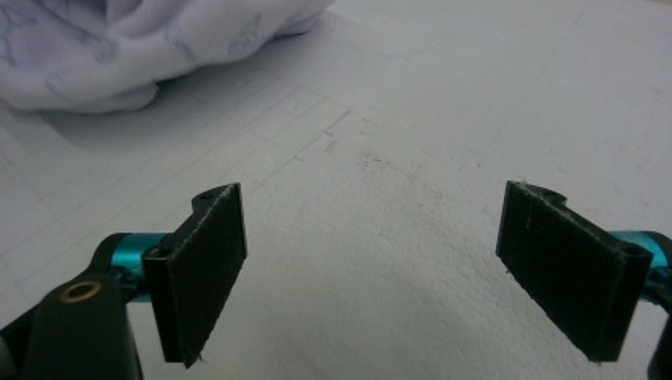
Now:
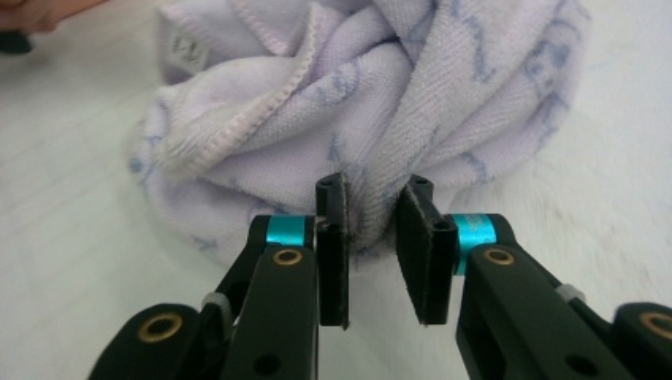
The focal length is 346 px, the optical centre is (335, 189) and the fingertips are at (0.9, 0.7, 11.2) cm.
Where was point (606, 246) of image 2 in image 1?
[413, 178]
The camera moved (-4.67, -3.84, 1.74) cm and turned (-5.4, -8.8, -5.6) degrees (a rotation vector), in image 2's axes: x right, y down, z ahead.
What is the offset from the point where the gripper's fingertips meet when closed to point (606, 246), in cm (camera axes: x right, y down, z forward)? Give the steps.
Match in image 1: (413, 178)
Lens distortion: small
Corrected for the turn = (413, 178) rotated by (5.4, 8.8, 5.6) degrees = (474, 155)
Parallax in x = 474 − 606 = -132 px
Pixels from centre = 474 − 335 = 139 px
Depth = (focal length × move right − pixels from centre × move ahead) / parallax = (346 × (-4.67) − 139 × 1.74) / (-132) = (-1615.82 − 241.86) / (-132) = -1857.68 / (-132) = 14.1 cm
Right of the camera ≈ 11.2 cm
Down from the camera ≈ 2.3 cm
From the fingertips = (right, down, depth) − fingertips = (11.2, 2.3, 14.1) − (0.9, 0.7, 11.2) = (10.3, 1.6, 2.9) cm
Would the fingertips close on that exact spot? no
